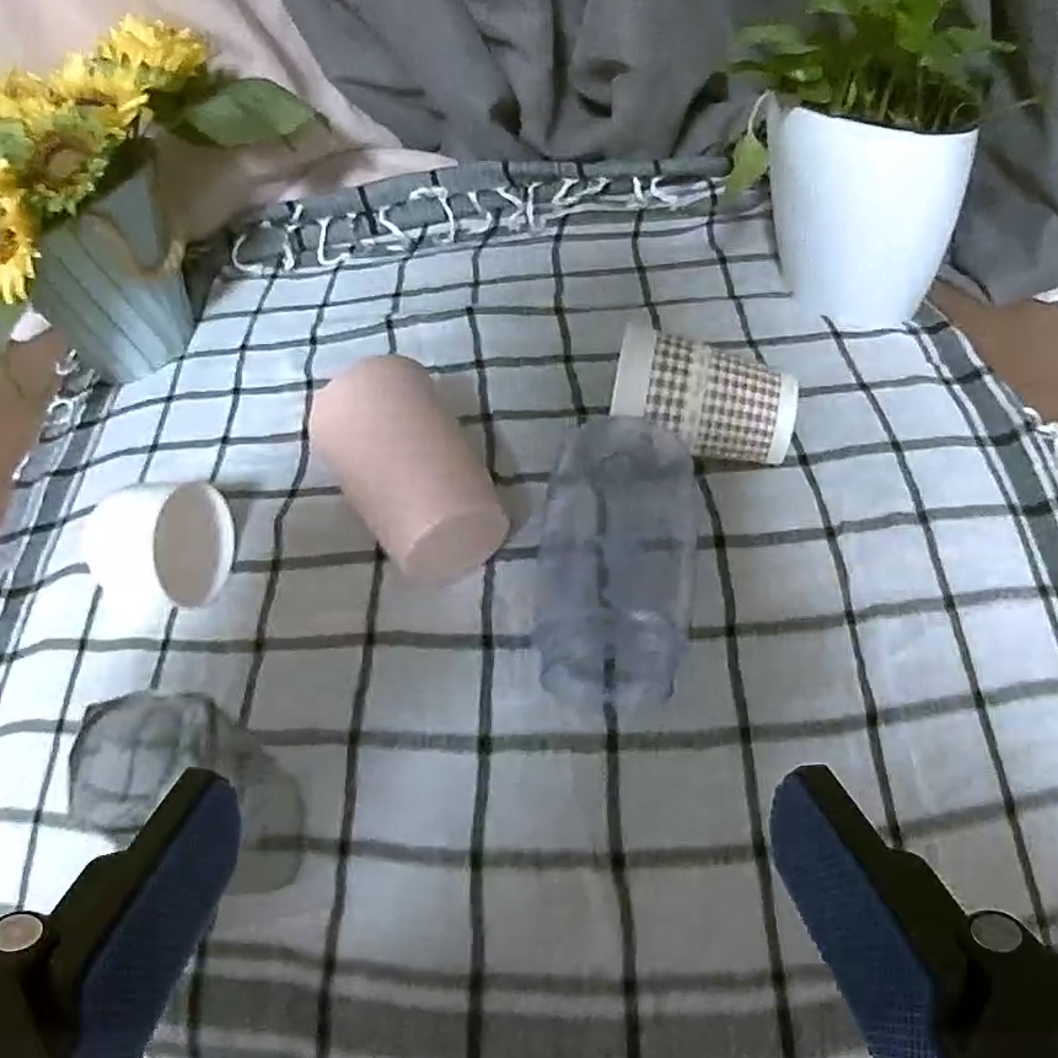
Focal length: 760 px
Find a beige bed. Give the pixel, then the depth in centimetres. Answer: I'd need a view that shows the beige bed, and this one doesn't.
How much does the pink cup at (407, 468) measure along its longest side? Answer: 12.4 centimetres
Find the checked paper cup. Give the pixel, then the depth in centimetres. Answer: (707, 395), 36.7 centimetres
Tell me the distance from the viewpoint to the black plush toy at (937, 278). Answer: I can't find the black plush toy in this picture.
